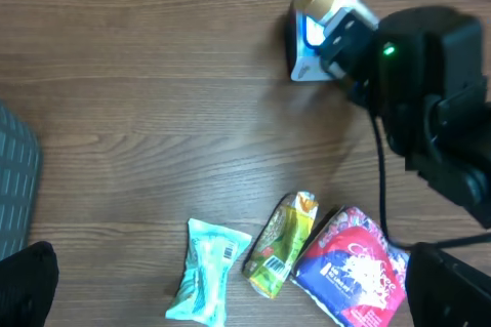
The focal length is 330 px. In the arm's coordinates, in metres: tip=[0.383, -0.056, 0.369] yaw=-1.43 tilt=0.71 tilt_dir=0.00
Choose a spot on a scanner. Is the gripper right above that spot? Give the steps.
Scanner: pixel (308, 45)
Going straight down, the gripper lands at: (194, 233)
Gap right in the picture ≈ 0.150 m
Gap up in the picture ≈ 0.256 m
Picture right, in the arm's axes = (cos(yaw), sin(yaw)) = (cos(-1.43), sin(-1.43)) = (0.140, -0.990)
Picture up, in the arm's axes = (-sin(yaw), cos(yaw)) = (0.990, 0.140)
Move = gap right * picture right + gap up * picture up = 0.150 * (0.140, -0.990) + 0.256 * (0.990, 0.140) = (0.274, -0.113) m
Target = tip + move = (0.383, -0.056) + (0.274, -0.113) = (0.657, -0.169) m
Distance to move = sqrt(0.274^2 + (-0.113)^2) = 0.296 m
Lined up (within 0.02 m)? 0.296 >= 0.02, so no
